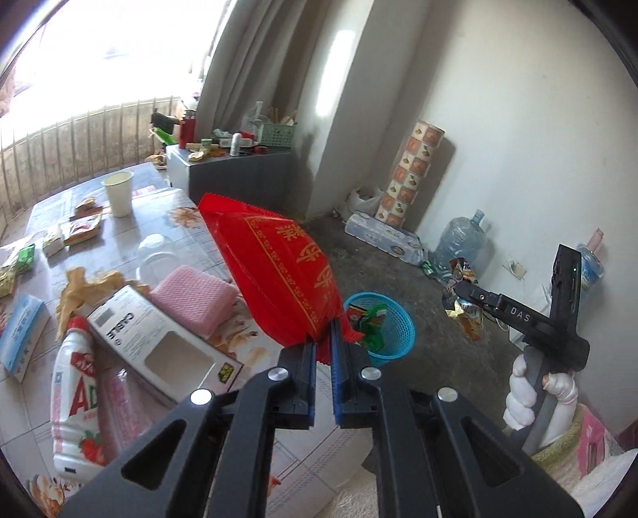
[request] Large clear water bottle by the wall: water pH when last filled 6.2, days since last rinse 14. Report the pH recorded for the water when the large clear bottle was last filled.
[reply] The recorded water pH was 6.2.
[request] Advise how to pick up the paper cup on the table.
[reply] Grip its sides gently to avoid crushing it.
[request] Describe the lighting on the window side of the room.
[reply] Bright daylight overexposes the window area at the upper left.
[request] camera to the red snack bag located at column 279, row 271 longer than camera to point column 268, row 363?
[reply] no
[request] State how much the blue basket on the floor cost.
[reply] Can't tell from the photo.
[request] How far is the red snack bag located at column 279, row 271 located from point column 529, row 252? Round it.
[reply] about 170cm
